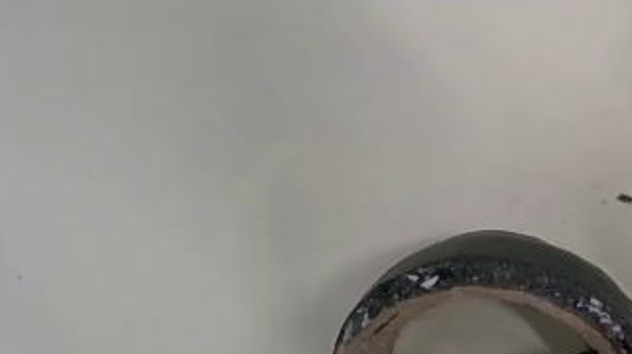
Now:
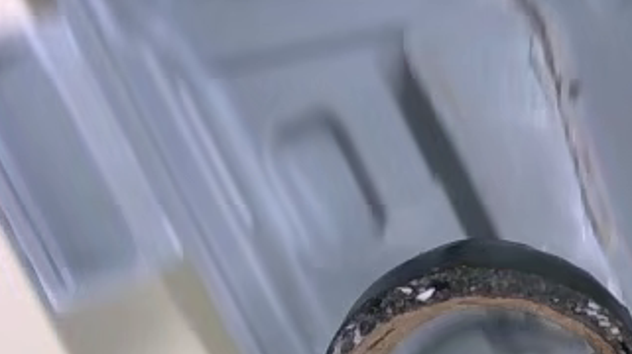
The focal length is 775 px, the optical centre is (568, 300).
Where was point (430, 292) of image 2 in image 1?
moved
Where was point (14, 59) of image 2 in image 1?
out of view
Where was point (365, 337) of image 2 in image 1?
moved
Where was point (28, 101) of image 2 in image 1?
out of view
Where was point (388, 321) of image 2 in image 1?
moved
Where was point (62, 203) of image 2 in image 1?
out of view
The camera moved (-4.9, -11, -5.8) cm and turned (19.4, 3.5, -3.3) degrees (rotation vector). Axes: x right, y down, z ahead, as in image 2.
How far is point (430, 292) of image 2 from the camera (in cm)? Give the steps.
In image 1: it moved, so can't triangulate
Depth ≈ 8.1 cm
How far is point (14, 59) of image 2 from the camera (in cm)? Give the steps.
In image 1: out of view, so can't triangulate
Depth ≈ 11.4 cm
